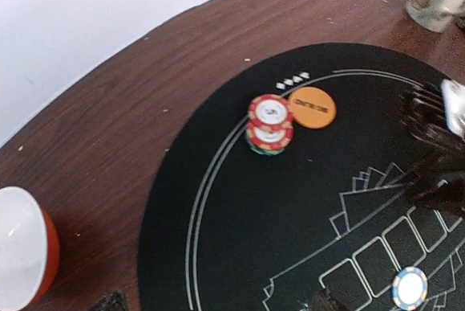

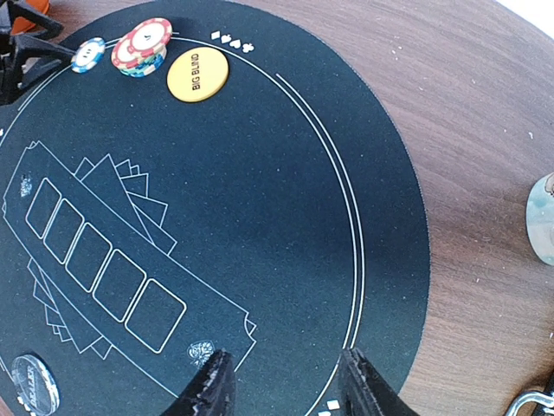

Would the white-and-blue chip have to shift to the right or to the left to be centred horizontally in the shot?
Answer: right
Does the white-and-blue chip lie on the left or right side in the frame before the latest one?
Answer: right
